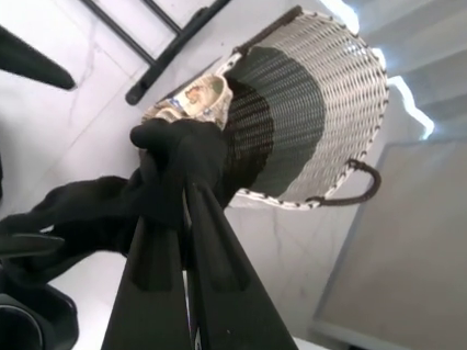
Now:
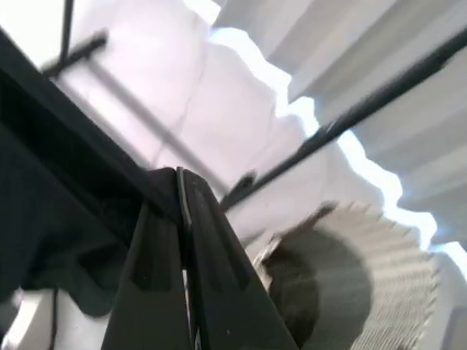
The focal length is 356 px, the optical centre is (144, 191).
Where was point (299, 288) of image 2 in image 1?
[253, 129]
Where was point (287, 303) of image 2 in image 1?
[241, 143]
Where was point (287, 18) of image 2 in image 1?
out of view
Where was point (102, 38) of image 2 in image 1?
out of view
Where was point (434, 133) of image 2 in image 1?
out of view
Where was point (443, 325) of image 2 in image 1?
[376, 156]
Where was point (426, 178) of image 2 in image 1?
[381, 9]
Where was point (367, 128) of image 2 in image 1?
out of view
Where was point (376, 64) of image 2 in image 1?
out of view
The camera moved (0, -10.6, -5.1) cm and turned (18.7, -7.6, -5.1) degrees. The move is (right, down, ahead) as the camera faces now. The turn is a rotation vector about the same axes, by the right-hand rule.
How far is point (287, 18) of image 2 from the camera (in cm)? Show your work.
In image 1: out of view, so can't triangulate
Estimated depth: about 136.2 cm
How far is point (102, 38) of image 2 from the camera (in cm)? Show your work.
In image 1: out of view, so can't triangulate
Estimated depth: about 126.7 cm
